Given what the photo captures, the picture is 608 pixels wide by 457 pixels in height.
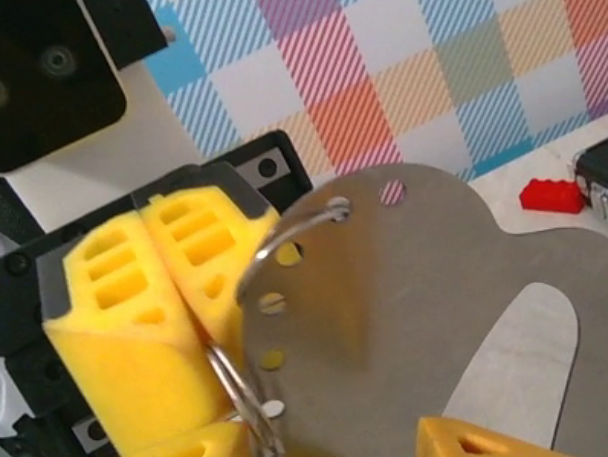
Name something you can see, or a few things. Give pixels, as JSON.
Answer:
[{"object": "flat brushed-steel plate", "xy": [451, 317]}]

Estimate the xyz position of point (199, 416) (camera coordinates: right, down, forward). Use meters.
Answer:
(-0.017, 0.031, 0.098)

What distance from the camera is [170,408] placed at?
10.0cm

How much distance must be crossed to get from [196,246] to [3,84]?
72 mm

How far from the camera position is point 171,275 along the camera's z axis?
11.4cm

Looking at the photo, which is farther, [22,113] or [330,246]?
[22,113]

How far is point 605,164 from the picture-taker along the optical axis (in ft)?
1.788

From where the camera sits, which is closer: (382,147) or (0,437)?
(0,437)

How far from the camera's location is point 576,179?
1.925 ft

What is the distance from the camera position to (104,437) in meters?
0.171

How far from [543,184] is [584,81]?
245 mm

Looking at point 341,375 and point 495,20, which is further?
point 495,20

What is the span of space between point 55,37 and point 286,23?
1.888 ft

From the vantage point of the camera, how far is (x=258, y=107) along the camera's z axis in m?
0.726

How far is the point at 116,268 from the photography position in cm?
12.5

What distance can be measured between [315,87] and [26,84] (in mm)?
598

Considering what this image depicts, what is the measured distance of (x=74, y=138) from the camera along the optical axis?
0.529 feet

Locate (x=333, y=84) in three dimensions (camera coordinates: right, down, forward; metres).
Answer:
(0.037, -0.175, 0.730)
